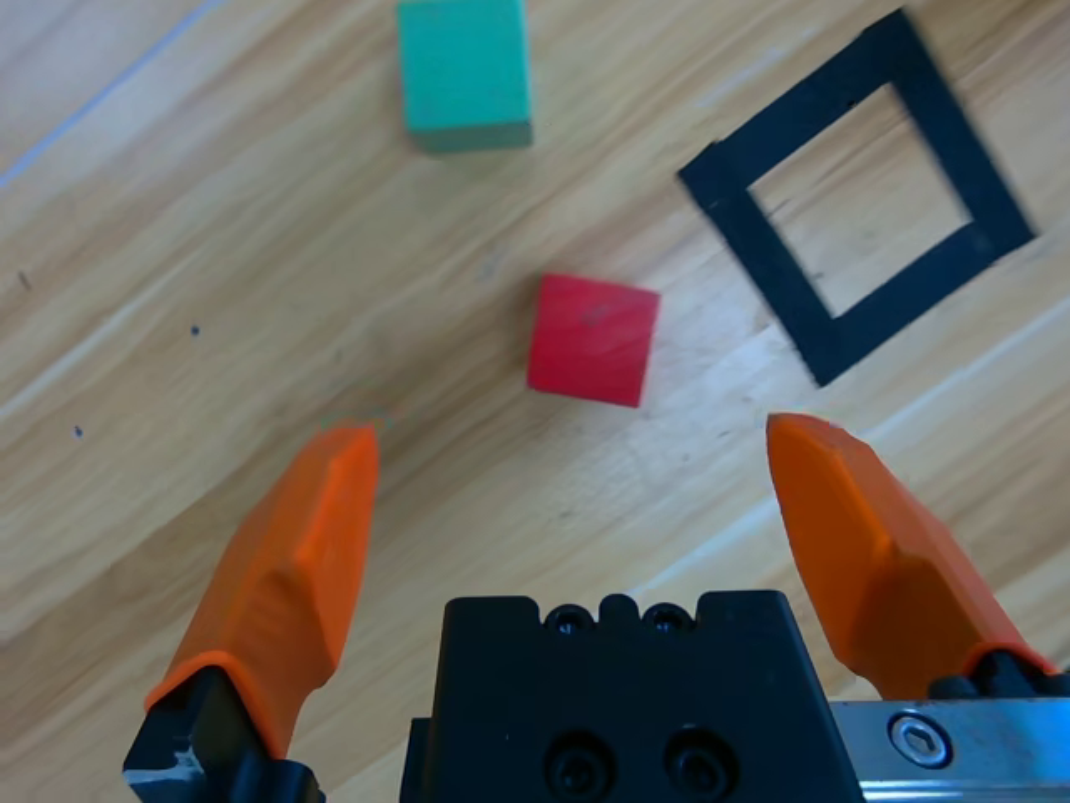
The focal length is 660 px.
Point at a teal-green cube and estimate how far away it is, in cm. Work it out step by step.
Position in the image: (465, 79)
Edges: (403, 78), (527, 69)
Size in pixels = sqrt((527 - 403)^2 + (78 - 69)^2) = 124 px
Real size ≈ 3.9 cm
Distance = focal length * real size / size in pixels = 660 * 3.9 / 124 = 20.8 cm
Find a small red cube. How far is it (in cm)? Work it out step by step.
Position in the image: (592, 338)
Edges: (581, 396), (602, 281)
Size in pixels = sqrt((602 - 581)^2 + (396 - 281)^2) = 117 px
Real size ≈ 3.9 cm
Distance = focal length * real size / size in pixels = 660 * 3.9 / 117 = 22.0 cm
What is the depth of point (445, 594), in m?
0.279
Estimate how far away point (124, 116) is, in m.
0.249
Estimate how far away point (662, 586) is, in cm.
27.7
